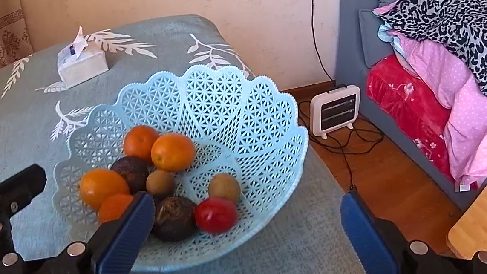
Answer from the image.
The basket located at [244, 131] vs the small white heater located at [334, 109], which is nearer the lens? The basket.
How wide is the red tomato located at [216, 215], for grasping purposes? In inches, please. About 1.2in.
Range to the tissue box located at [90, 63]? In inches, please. About 16.0in.
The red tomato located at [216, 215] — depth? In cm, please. About 17.0cm.
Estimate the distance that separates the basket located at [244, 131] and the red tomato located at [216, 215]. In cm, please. About 10.3cm.
